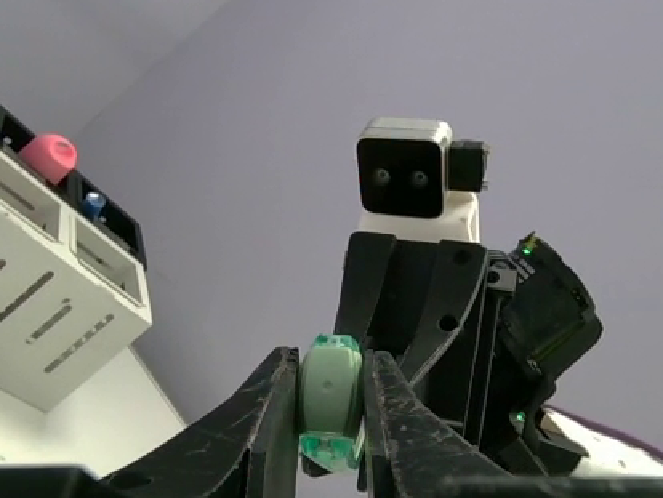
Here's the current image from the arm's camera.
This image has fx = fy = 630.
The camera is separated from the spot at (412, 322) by 26.6 cm.
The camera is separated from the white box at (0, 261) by 47.8 cm.
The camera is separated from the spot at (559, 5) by 81.7 cm.
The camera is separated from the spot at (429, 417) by 9.9 cm.
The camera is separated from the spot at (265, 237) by 84.3 cm.
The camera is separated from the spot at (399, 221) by 30.4 cm.
